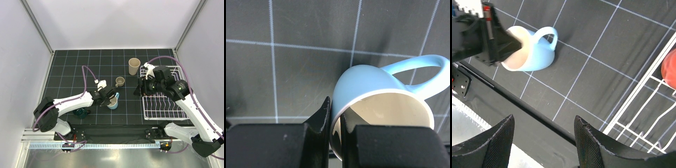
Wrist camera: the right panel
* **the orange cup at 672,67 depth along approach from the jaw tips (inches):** 4.6
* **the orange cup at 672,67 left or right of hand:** right
